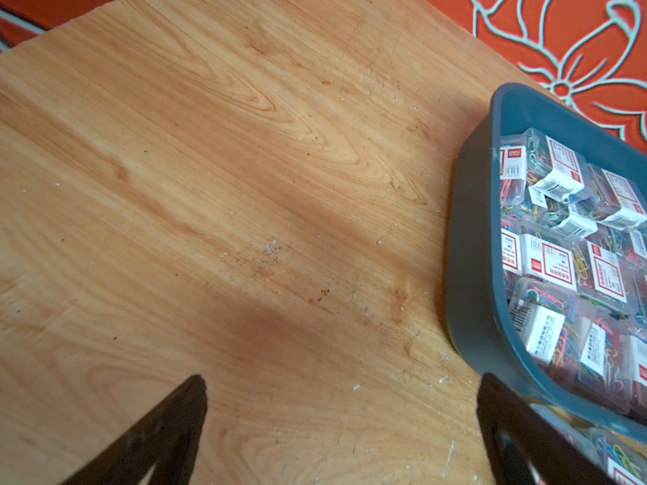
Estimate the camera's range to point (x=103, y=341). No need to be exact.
around 16 cm
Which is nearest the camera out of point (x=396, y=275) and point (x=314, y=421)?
point (x=314, y=421)
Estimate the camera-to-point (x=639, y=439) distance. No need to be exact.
around 13 cm
